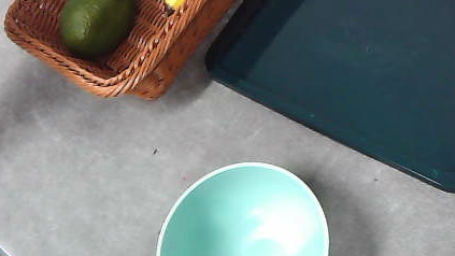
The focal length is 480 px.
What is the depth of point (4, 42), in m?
0.56
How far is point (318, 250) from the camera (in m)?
0.32
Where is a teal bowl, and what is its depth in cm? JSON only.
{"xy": [243, 250], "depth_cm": 37.5}
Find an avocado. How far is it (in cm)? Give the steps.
Pixel: (97, 15)
Endpoints: (59, 18), (134, 18)
Apparent size = 134 - 59 = 75 px
Actual size ≈ 6.9 cm
Depth = focal length × actual size / apparent size = 480 × 6.9 / 75 = 44.2 cm
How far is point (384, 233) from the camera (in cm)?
34.9
